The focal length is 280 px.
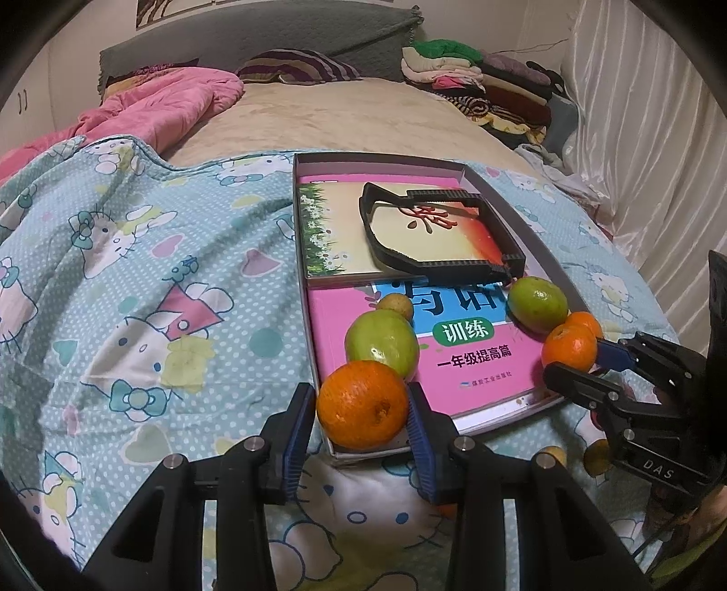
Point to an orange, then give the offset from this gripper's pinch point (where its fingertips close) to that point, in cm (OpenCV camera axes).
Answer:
(362, 404), offset (0.1, -0.2, -2.9)

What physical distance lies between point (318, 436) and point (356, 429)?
0.05 m

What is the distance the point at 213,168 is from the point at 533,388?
418mm

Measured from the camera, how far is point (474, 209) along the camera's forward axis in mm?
278

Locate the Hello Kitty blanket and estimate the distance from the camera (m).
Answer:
(136, 295), 0.161 m

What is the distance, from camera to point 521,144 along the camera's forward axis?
1175 mm

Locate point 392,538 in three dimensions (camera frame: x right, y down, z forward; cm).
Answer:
(1.6, 11.2, 10.8)

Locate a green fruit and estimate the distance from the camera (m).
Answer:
(381, 341), 0.136 m

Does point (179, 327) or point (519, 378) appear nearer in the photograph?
point (179, 327)

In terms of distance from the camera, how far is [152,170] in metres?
0.26

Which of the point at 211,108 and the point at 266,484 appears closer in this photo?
the point at 266,484

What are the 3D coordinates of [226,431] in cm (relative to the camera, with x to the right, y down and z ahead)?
(-6.9, 5.9, 12.4)

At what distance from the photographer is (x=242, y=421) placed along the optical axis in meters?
0.13

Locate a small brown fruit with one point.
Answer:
(395, 305)

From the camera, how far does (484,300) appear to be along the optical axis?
0.681ft

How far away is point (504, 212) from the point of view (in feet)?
0.89

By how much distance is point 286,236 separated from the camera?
0.22 m

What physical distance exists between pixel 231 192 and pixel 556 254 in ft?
1.24

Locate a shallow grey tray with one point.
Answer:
(304, 254)

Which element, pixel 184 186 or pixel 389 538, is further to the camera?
pixel 184 186

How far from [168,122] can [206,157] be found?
0.500ft

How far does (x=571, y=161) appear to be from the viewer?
3.504 feet
